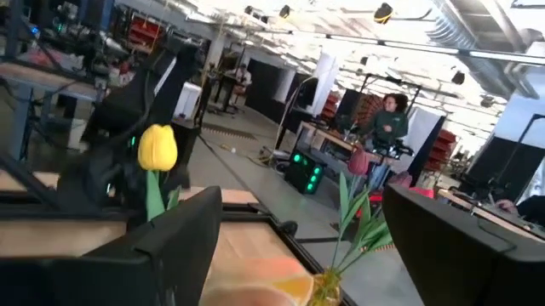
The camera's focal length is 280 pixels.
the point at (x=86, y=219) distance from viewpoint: 0.57 m
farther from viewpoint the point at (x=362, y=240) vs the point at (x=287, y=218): The point at (x=287, y=218)
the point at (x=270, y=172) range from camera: 4.07 m
